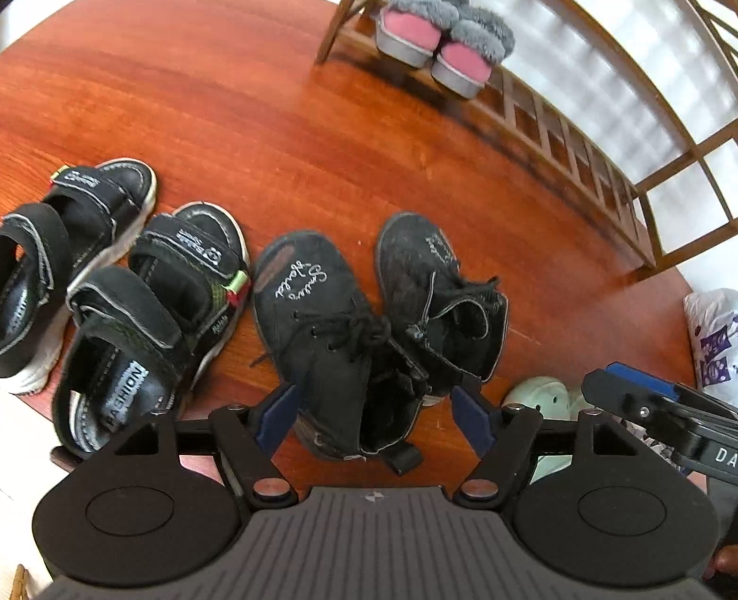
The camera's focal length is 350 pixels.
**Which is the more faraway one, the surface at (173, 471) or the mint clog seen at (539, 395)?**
The mint clog seen at (539, 395).

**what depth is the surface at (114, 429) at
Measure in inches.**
~6.1 inches.

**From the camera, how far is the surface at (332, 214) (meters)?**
~0.308 meters.

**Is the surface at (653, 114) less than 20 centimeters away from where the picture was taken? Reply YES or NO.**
NO.

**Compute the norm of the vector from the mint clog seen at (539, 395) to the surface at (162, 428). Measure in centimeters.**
~30.2 centimeters.

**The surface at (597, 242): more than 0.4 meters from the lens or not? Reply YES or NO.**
YES.

